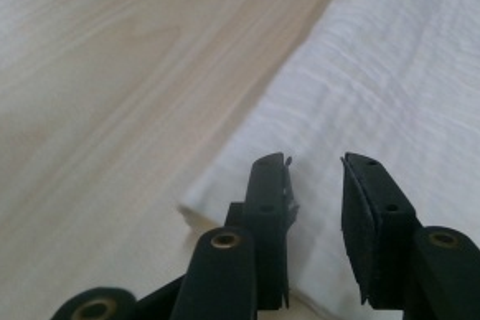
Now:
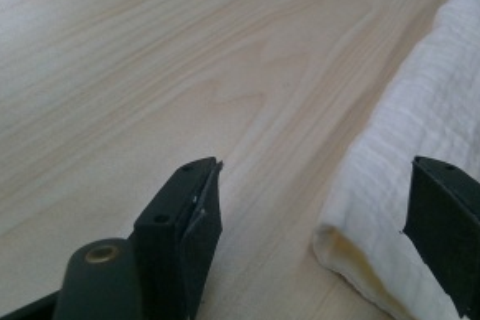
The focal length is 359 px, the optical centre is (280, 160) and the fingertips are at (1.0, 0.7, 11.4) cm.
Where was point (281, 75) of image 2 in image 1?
[198, 9]
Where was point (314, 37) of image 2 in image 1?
out of view
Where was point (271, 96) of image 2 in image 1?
[187, 28]
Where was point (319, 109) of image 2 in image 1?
[235, 36]
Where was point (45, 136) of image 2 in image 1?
out of view
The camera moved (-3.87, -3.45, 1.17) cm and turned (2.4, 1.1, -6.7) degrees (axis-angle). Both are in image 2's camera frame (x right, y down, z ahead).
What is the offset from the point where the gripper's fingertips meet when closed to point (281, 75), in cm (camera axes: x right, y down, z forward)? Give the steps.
Match in image 1: (198, 9)
Lens distortion: small
Without the rotation = (198, 9) rotated by (-2.4, -1.1, 6.7) degrees = (209, 17)
Shift in x = 209 - 281 = -72 px
Pixels from centre = 209 - 280 = -71 px
Depth = (focal length × move right - pixels from centre × move ahead) / shift = (359 × (-3.87) - (-71) × 1.17) / (-72) = (-1389.33 - (-83.07)) / (-72) = -1306.26 / (-72) = 18.1 cm
Right of the camera = (x - centre x) × depth / focal length = (281 - 280) × 18.1 / 359 = 0.1 cm
Down from the camera = (y - centre y) × depth / focal length = (75 - 160) × 18.1 / 359 = -4.3 cm
Offset = (right, down, depth) - fingertips = (0.1, -4.3, 18.1) - (1.0, 0.7, 11.4) = (-0.9, -5.0, 6.7) cm
Between the fingers? no
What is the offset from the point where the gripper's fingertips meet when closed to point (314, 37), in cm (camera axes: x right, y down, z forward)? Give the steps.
Match in image 1: out of view, so can't triangulate
Estimated depth ≈ 20.3 cm
Right of the camera = (x - centre x) × depth / focal length = (314 - 280) × 20.3 / 359 = 1.9 cm
Down from the camera = (y - centre y) × depth / focal length = (37 - 160) × 20.3 / 359 = -7.0 cm
Offset = (right, down, depth) - fingertips = (1.9, -7.0, 20.3) - (1.0, 0.7, 11.4) = (0.9, -7.7, 8.9) cm
Between the fingers? no
